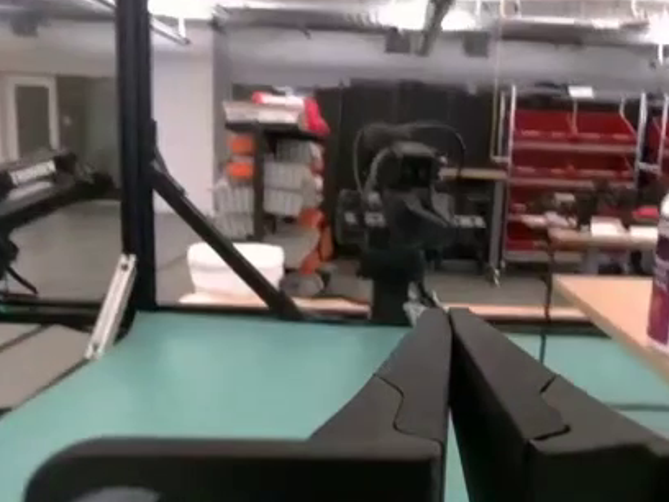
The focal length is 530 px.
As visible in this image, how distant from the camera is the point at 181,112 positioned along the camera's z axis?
5.05m

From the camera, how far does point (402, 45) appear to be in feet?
15.46

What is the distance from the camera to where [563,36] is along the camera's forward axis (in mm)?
4431

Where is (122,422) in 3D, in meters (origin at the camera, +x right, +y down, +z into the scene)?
(-0.198, 0.161, 0.526)

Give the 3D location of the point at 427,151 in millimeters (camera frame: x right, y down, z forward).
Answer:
(107, -114, 601)

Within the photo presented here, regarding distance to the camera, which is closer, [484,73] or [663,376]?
[663,376]

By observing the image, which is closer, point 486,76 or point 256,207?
point 256,207

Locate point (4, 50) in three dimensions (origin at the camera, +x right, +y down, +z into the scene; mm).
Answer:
(-2820, -1729, 4821)

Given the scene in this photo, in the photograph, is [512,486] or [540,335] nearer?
[512,486]

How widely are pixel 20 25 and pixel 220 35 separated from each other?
1.65 meters

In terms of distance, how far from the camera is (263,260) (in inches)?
100.83

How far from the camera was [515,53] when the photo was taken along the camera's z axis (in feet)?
14.91

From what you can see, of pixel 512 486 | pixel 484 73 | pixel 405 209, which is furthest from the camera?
pixel 484 73

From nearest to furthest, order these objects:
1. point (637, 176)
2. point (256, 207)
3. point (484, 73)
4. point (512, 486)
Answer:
point (512, 486) → point (256, 207) → point (637, 176) → point (484, 73)

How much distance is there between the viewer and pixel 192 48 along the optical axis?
194.87 inches

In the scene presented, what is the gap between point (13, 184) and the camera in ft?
2.54

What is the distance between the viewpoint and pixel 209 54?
4.95 m

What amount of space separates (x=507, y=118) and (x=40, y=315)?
13.787ft

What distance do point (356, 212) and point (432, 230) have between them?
0.09 meters

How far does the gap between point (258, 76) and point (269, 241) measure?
247.4 centimetres

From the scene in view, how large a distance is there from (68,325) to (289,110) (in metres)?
2.11

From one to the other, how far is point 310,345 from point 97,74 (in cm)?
483.7

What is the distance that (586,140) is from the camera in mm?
4268
